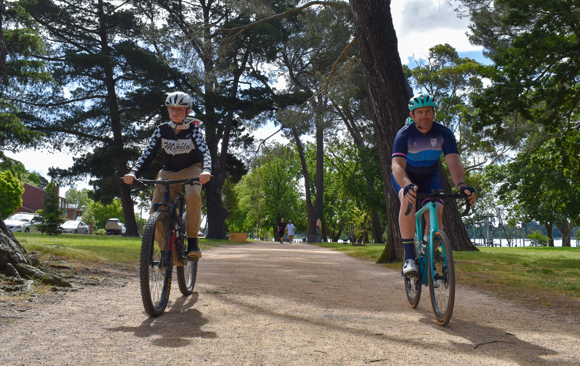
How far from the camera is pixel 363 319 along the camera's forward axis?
4.04 meters

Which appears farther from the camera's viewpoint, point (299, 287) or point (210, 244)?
point (210, 244)

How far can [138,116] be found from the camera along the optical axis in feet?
83.8

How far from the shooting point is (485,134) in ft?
97.6

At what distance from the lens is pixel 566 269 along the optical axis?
8484 millimetres

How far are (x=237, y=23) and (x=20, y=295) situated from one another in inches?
788

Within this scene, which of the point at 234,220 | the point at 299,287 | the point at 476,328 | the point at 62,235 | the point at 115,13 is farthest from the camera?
the point at 234,220

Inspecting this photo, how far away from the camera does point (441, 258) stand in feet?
12.5

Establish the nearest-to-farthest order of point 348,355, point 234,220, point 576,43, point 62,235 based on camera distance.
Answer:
point 348,355, point 576,43, point 62,235, point 234,220

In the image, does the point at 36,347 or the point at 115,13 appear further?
the point at 115,13

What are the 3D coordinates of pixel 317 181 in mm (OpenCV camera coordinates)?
(2037, -126, 35250)

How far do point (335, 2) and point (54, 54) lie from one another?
18334mm

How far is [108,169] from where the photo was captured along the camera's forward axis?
25781 millimetres

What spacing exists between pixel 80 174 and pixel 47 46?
24.9ft

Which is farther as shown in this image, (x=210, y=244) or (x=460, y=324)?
(x=210, y=244)

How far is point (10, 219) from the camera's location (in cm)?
3073

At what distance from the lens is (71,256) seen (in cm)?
709

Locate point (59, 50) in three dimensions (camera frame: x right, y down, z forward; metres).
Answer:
(-12.01, -6.87, 24.42)

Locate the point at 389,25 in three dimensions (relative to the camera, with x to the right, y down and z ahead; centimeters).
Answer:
(199, -313, 935)

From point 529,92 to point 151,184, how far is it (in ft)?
28.0

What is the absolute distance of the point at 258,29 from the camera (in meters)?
22.5

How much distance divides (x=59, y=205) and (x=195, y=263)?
19195 mm

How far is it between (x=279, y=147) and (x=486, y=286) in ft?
72.1
